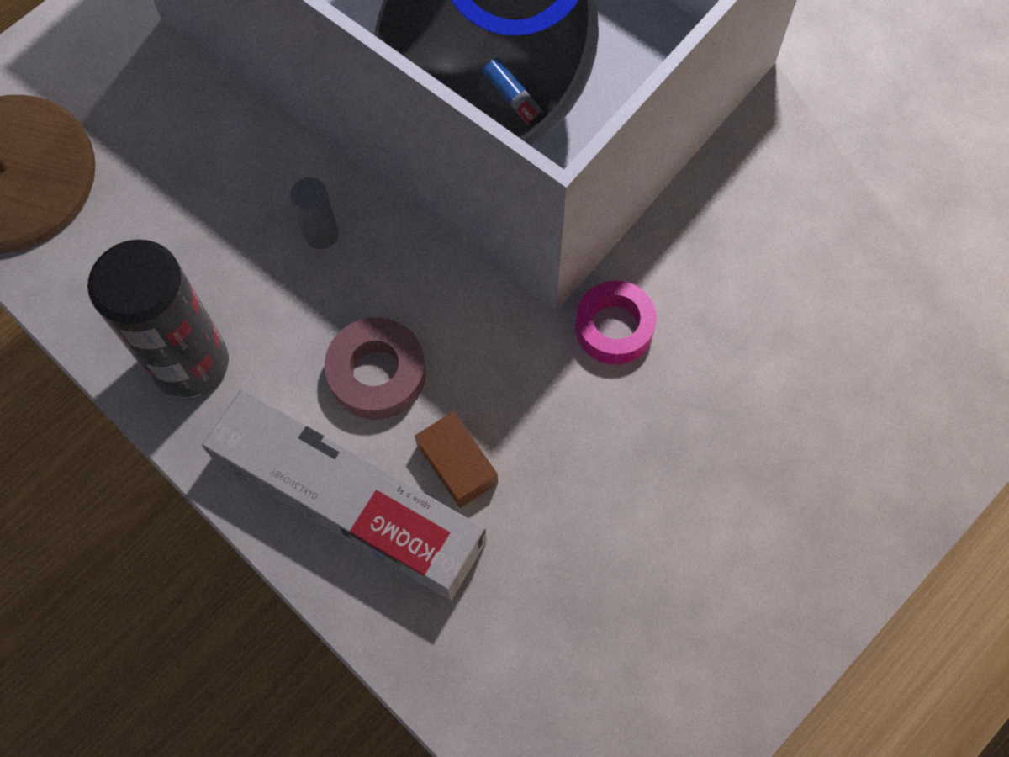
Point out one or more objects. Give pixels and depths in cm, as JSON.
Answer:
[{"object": "block", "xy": [456, 459], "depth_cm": 76.8}, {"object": "cylinder", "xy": [314, 213], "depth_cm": 79.8}]

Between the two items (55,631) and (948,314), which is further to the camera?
(55,631)

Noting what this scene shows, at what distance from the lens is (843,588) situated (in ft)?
2.494

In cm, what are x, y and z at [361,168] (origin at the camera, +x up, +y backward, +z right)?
(15.0, -86.8, -10.2)

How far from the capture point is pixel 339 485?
74.7 cm

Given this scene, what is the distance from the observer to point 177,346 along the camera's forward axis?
730 millimetres

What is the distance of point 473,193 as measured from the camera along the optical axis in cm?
76.5

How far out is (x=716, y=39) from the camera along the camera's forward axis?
730 millimetres

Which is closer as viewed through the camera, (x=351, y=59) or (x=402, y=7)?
(x=351, y=59)

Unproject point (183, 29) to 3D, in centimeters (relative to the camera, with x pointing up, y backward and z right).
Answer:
(25.8, -89.8, -23.7)

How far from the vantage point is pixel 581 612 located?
2.480 feet

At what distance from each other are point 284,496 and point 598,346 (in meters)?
0.224

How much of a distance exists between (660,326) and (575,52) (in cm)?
19.7

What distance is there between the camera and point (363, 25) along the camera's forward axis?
908 millimetres

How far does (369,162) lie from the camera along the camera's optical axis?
2.787 ft

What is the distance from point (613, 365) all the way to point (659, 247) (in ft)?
0.310

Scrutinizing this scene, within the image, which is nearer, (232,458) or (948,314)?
(232,458)

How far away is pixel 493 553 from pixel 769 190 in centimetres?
32.5
